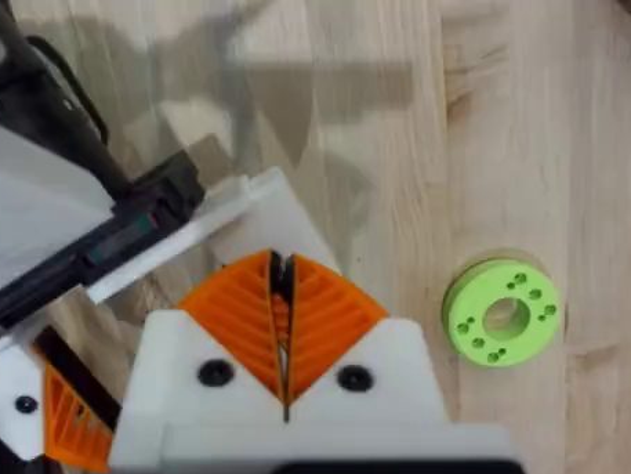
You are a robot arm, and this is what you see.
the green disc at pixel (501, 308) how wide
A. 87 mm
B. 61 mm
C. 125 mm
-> A. 87 mm
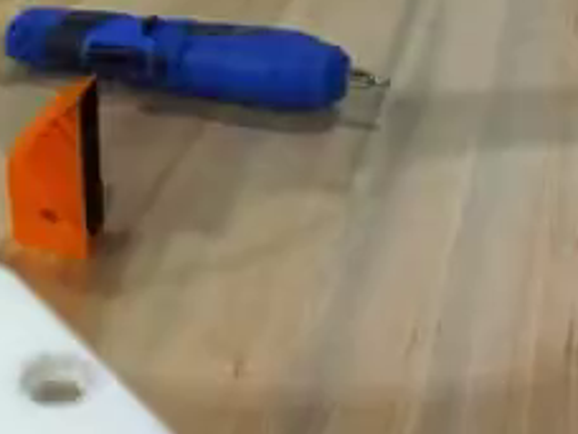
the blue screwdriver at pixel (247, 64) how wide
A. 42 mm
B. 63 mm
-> A. 42 mm
